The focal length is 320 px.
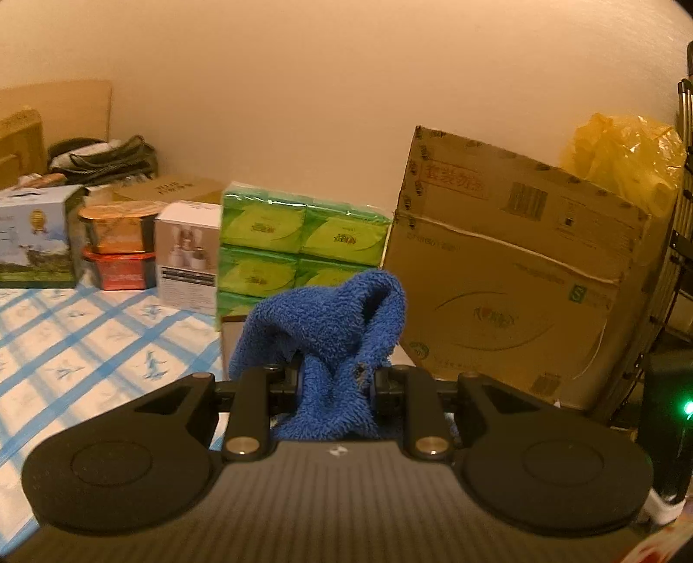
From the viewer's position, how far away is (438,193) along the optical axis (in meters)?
0.43

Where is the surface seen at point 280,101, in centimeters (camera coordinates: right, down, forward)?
(-19.5, -58.5, 97.4)

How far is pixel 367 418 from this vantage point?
0.10 m

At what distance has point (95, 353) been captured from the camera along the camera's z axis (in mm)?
417

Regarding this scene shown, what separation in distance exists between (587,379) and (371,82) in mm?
1159

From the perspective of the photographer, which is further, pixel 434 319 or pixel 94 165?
pixel 94 165

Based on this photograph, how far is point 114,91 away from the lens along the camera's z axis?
45.84 inches

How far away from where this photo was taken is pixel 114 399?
0.36 m

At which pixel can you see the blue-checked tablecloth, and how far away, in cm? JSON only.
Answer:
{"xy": [86, 347], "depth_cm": 41.9}

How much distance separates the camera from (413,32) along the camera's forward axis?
75.6 centimetres

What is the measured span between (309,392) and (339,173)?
3.200 ft

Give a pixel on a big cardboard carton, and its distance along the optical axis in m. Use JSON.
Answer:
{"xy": [511, 276], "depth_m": 0.429}

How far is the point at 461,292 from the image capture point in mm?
470

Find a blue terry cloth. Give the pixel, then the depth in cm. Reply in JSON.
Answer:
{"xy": [329, 329], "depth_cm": 12.1}

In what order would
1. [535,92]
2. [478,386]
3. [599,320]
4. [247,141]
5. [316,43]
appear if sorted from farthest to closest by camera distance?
1. [247,141]
2. [316,43]
3. [535,92]
4. [599,320]
5. [478,386]

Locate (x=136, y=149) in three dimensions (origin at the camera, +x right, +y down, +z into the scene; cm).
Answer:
(-86.4, -53.7, 111.8)

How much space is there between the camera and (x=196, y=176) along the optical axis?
1.19 metres

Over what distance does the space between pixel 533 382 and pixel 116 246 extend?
84.0 cm

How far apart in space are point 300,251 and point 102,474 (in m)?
0.47

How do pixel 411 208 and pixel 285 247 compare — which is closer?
pixel 411 208
